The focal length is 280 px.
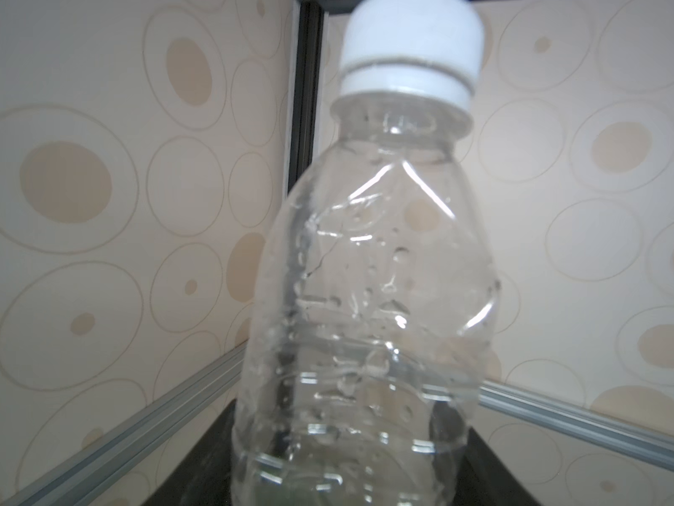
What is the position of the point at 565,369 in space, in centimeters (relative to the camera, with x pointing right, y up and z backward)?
(34.0, -16.1, -41.4)

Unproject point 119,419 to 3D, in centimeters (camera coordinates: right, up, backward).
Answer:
(-22.7, -16.2, -29.6)

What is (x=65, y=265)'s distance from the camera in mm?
230

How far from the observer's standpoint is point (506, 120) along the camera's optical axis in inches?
15.54

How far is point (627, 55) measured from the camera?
0.34 metres

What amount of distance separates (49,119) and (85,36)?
0.221 ft

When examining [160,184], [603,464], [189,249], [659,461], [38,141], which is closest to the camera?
[38,141]

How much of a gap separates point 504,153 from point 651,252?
0.21 m

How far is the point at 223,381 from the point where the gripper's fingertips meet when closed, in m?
0.36

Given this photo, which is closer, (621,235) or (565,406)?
(621,235)

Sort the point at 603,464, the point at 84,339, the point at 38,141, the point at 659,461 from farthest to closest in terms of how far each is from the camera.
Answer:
the point at 603,464 > the point at 659,461 > the point at 84,339 > the point at 38,141

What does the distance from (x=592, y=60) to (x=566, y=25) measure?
0.175 ft

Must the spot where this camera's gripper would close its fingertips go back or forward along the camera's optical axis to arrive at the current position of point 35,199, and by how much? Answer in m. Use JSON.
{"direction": "forward", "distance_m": 0.113}

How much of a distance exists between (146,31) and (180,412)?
1.216 feet

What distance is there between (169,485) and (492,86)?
1.631 feet

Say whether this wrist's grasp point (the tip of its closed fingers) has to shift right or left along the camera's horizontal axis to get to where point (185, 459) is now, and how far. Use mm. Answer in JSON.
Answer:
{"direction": "left", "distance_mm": 36}

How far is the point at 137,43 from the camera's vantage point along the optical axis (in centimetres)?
25.0

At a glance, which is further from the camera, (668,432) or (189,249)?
(668,432)

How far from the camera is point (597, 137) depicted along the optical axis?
1.181 feet

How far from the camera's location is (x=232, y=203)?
0.40m

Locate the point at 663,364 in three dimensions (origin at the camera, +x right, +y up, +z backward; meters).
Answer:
(0.434, -0.138, -0.369)

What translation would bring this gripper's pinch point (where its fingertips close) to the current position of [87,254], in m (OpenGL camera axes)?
(-0.213, 0.050, -0.149)

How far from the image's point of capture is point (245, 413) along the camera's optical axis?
0.07m

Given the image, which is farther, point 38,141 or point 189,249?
point 189,249

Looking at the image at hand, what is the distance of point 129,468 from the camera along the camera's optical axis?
28.2 cm

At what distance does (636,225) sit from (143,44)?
1.919 feet

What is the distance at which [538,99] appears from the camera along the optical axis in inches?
14.88
